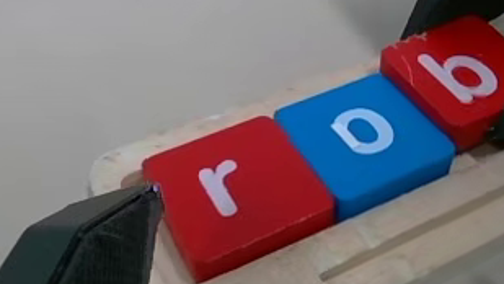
- real distance the blue block at (385, 149) to the red block at (243, 196) (m): 0.03
- the red block at (243, 196) - width (m): 0.03
